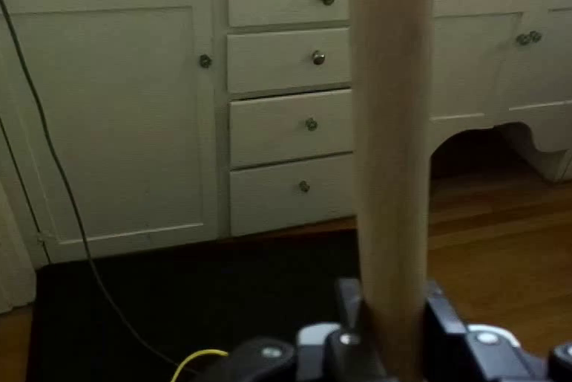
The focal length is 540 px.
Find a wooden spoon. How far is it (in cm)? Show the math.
Position in the image: (392, 151)
Edges: (356, 211), (427, 208)
Size in pixels = √((427 − 356)² + (211 − 208)²) = 71 px
Real size ≈ 1.7 cm
Distance from the camera = focal length × real size / size in pixels = 540 × 1.7 / 71 = 12.9 cm
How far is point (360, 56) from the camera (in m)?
0.111
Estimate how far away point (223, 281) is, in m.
1.576
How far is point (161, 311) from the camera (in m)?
1.482
